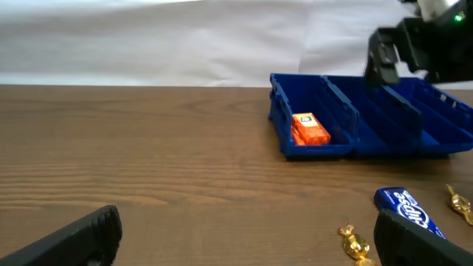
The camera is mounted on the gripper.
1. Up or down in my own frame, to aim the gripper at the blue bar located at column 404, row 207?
down
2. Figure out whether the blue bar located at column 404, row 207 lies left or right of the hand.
right
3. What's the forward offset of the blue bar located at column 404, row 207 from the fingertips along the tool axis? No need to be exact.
~17 centimeters
